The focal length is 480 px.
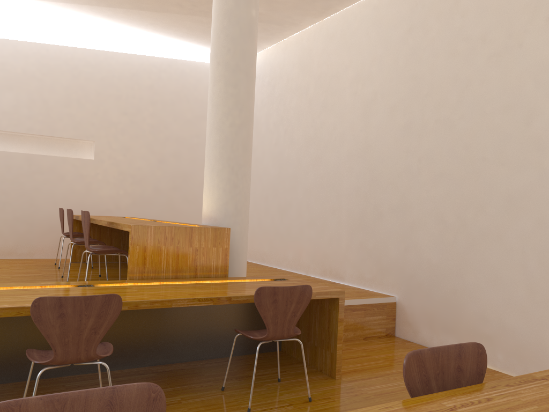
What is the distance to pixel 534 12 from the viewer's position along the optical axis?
11.5 feet

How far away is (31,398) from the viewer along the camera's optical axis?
992mm

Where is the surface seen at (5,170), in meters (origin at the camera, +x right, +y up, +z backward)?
(-3.46, 0.46, -6.11)

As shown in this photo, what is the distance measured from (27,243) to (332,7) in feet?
15.9

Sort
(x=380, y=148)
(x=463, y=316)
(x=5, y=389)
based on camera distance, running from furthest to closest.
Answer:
1. (x=380, y=148)
2. (x=463, y=316)
3. (x=5, y=389)

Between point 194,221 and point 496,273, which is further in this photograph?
point 194,221

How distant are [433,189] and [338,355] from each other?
1.82 meters

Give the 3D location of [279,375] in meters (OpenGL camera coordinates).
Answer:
(0.03, -1.12, -3.13)

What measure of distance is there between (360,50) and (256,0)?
1442 mm

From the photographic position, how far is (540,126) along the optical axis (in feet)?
11.2

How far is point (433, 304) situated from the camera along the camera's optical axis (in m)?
4.17

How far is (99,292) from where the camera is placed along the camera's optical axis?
275cm

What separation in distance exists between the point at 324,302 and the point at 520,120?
1996 millimetres

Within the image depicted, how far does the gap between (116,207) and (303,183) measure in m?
2.76

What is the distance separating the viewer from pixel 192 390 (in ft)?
9.59

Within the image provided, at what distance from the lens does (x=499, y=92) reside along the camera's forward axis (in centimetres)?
371

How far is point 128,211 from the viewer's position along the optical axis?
271 inches

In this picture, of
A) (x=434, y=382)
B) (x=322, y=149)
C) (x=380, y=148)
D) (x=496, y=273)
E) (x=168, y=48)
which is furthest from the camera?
(x=168, y=48)

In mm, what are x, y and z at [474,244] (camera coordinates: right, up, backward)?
(1614, -310, -3843)

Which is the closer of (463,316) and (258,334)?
(258,334)

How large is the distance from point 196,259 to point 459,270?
216 cm

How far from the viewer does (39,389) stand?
9.25 feet

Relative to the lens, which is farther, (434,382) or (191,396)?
(191,396)
